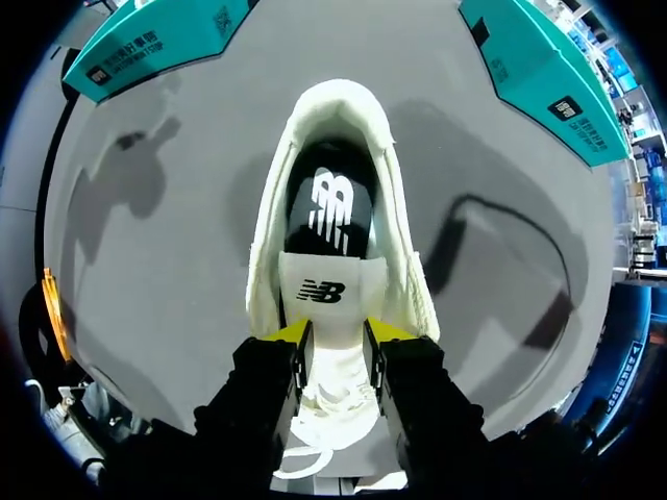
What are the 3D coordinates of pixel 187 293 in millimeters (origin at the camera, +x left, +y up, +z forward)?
(160, -56, 190)

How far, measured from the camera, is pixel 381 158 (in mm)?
100

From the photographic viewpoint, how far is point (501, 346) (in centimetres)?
20.6

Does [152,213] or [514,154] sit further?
[514,154]

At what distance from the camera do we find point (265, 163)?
195 millimetres

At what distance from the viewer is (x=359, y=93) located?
0.079 metres

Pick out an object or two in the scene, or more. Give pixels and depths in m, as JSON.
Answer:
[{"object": "black insole", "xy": [331, 214], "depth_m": 0.153}, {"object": "white tongue", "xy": [331, 303], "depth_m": 0.115}]

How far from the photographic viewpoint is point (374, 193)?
0.497 ft

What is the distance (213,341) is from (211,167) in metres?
0.183

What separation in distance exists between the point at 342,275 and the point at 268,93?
0.212 m

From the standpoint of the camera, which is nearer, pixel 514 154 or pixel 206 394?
pixel 206 394

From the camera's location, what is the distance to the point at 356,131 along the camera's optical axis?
3.88 inches

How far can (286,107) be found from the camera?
19.6cm

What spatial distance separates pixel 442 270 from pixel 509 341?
162 millimetres

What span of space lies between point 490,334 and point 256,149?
0.335 metres

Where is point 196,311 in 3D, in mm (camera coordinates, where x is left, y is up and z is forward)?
(149, -76, 190)

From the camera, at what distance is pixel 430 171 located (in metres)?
0.202
